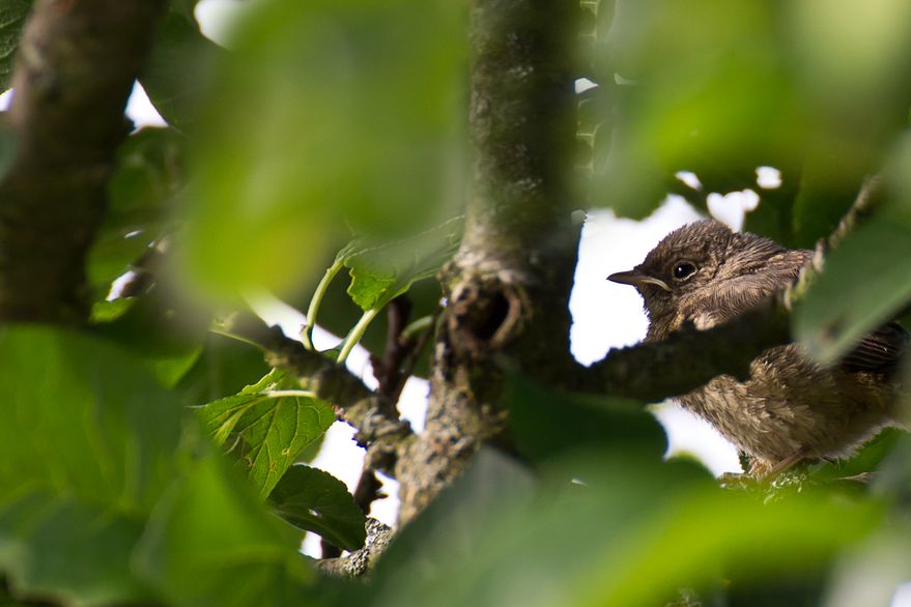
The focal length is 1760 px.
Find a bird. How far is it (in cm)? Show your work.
Pixel: (779, 375)
Opposite edges: (649, 254), (910, 428)
Size in pixels = √((910 - 649)² + (428 - 254)²) = 314 px
Real size ≈ 7.6 cm
Distance from the camera = focal length × real size / size in pixels = 1760 × 7.6 / 314 = 42.6 cm
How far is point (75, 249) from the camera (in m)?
0.149
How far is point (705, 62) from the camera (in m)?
0.097
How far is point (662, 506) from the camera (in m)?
0.097
